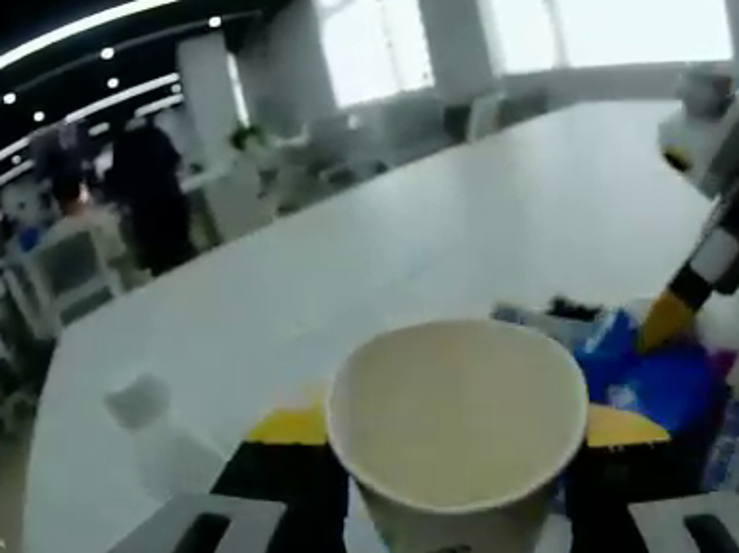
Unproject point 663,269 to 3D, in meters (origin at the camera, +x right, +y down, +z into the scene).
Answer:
(0.337, 0.000, 0.385)

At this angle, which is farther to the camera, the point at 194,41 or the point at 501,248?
the point at 194,41

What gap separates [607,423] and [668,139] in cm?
21.8

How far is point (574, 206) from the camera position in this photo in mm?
621

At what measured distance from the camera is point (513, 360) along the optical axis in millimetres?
106

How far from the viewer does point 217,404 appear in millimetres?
426

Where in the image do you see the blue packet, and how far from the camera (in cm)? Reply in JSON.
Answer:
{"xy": [647, 379], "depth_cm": 18.7}

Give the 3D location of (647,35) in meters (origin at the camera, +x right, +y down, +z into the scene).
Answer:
(1.549, -1.386, 1.633)

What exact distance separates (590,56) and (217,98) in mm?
4801

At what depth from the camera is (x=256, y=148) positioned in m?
3.265

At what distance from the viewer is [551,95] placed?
238.2cm

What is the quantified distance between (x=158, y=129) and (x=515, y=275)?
2602mm

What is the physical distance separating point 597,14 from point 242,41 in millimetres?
5105

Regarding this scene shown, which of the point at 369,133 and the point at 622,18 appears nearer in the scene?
the point at 622,18

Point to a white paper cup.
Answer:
[455, 450]

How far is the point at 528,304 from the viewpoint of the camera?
0.427 m

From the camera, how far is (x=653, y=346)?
0.670 ft

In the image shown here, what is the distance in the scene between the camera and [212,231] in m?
3.063

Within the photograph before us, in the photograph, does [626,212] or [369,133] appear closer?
[626,212]
